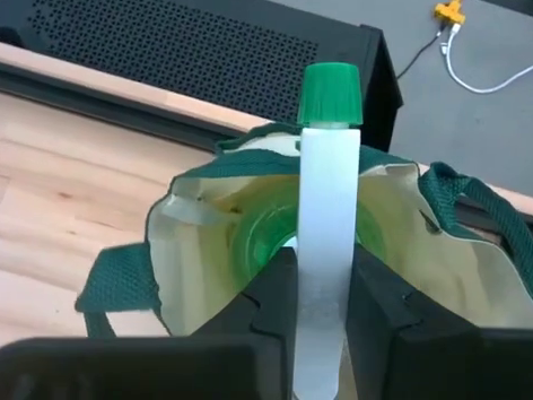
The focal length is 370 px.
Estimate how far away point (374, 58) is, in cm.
50.0
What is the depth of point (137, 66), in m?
0.48
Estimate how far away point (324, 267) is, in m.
0.09
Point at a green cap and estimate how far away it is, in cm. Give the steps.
Position in the image: (329, 97)
Endpoints: (329, 62), (329, 128)
Size in pixels = 128 - 62 = 66 px
Real size: about 1.6 cm
Depth = focal length * real size / size in pixels = 370 * 1.6 / 66 = 9.0 cm
